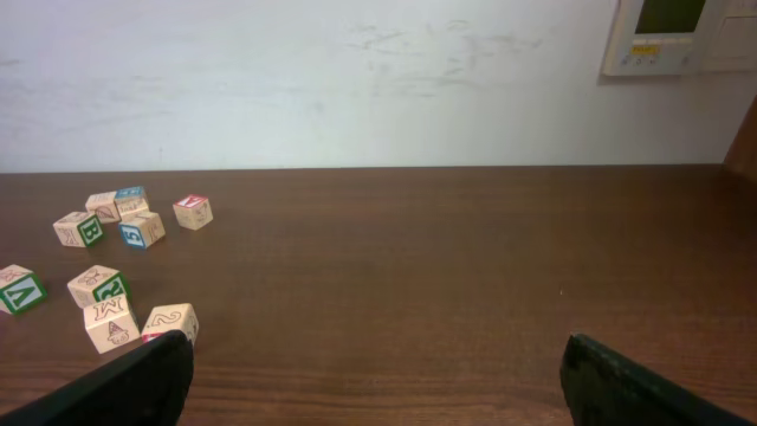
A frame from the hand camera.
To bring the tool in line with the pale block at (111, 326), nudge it left.
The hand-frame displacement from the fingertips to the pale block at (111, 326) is 21.2 cm to the left, 13.8 cm down and 16.6 cm forward.
